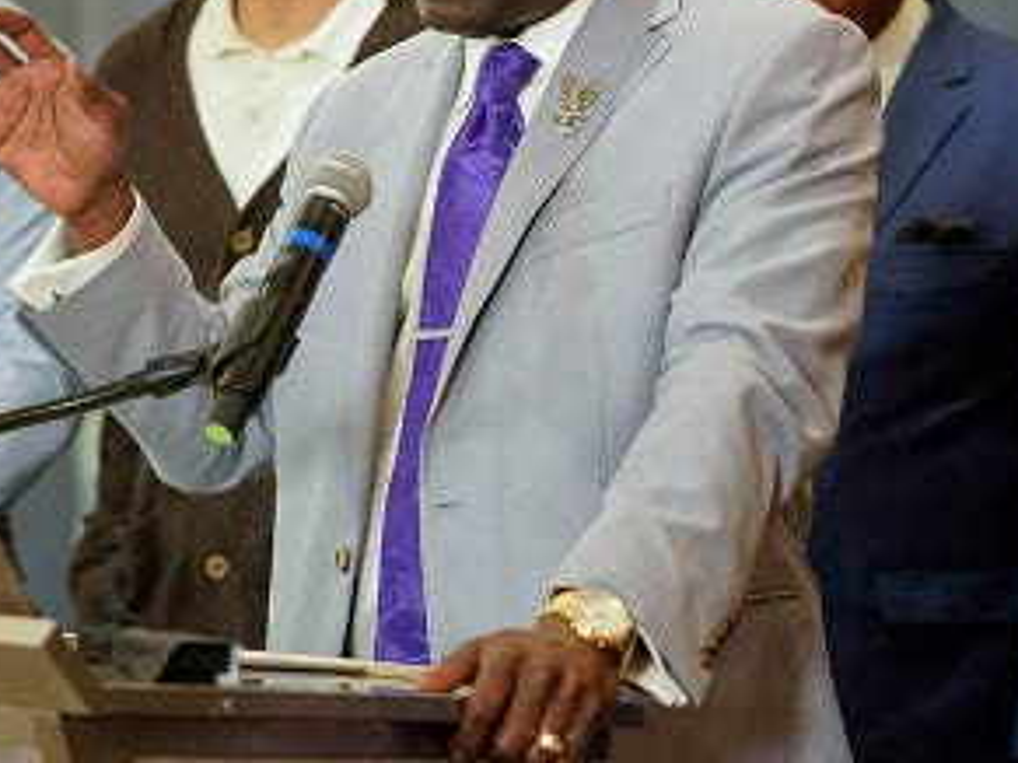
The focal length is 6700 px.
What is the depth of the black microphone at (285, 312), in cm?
540.8
